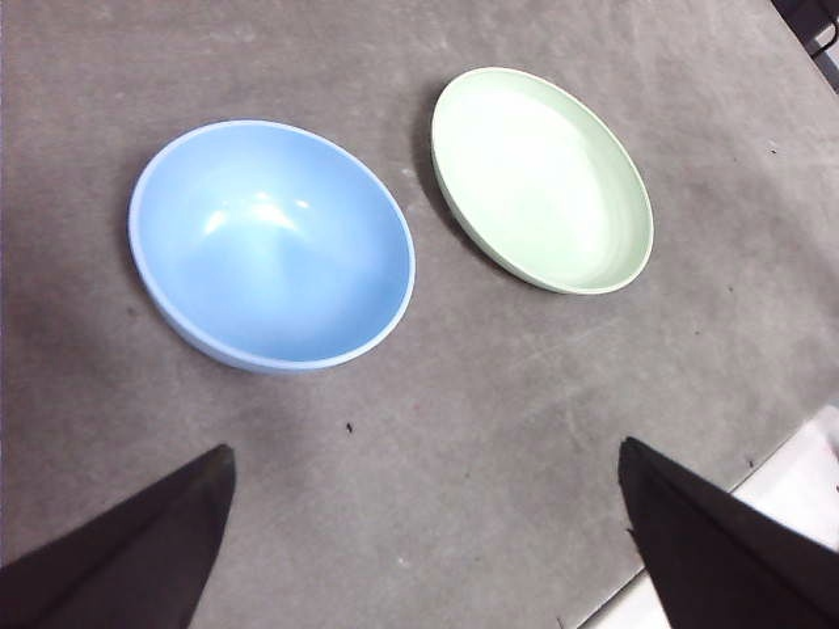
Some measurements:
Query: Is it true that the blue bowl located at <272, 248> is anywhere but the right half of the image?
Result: yes
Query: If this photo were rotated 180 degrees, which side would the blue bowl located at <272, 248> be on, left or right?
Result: right
